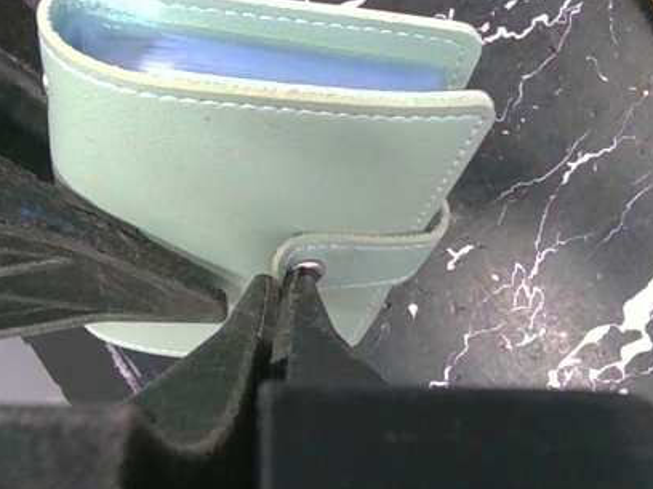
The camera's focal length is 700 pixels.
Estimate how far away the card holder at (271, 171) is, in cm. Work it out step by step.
Real span ≈ 7.1 cm
Opposite edges: (50, 134), (449, 188)
Apparent span = √((449 - 50)² + (188 - 134)²) = 403 px
Depth = focal length × real span / apparent span = 700 × 7.1 / 403 = 12.3 cm
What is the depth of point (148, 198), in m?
0.13
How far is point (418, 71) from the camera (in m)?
0.12
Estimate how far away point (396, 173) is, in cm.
12.2
